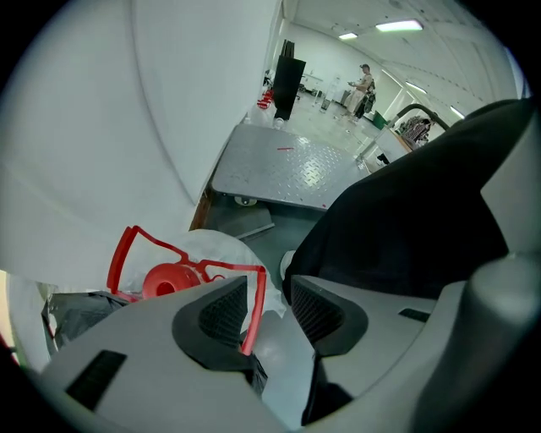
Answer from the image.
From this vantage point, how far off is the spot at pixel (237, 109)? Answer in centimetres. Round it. 74 centimetres
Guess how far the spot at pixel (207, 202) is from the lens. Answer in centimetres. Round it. 65 centimetres
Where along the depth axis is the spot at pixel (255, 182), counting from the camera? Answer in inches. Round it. 24 inches
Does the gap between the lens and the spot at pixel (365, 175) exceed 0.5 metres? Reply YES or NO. YES
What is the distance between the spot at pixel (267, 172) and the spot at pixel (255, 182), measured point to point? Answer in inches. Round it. 4 inches
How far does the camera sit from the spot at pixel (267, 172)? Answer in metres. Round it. 0.64 metres
